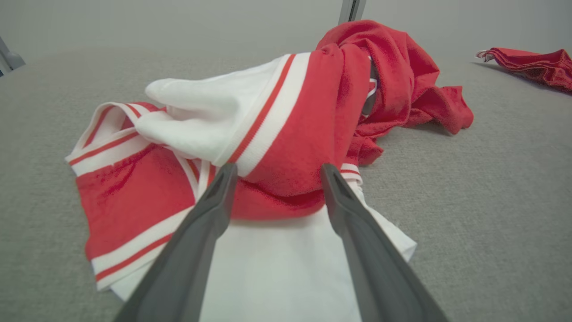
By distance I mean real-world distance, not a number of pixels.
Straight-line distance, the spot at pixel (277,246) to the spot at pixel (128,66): 298 millimeters.
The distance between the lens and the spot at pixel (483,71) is 357 millimeters.
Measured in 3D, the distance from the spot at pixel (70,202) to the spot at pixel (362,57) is 215 millimeters.
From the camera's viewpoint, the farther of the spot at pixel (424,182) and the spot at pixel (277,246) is the spot at pixel (424,182).
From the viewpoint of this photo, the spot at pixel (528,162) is 194 millimeters away.
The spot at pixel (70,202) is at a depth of 136 millimeters.
